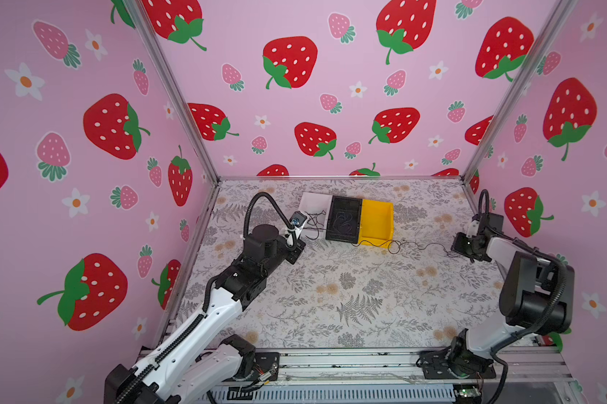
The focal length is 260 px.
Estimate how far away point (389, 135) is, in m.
1.09
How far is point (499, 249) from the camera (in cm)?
64.0
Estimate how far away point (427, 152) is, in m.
1.16
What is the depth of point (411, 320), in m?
0.83
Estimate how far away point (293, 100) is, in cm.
97.4
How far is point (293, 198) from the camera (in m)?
1.16
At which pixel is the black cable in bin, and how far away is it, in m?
(340, 224), 1.063 m
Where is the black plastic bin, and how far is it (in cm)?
(344, 213), 106.7 cm
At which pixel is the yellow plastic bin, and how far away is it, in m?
(377, 229), 1.044 m
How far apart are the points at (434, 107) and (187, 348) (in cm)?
105.6
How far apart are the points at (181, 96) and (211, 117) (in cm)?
11.5
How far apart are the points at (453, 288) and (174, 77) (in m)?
1.20
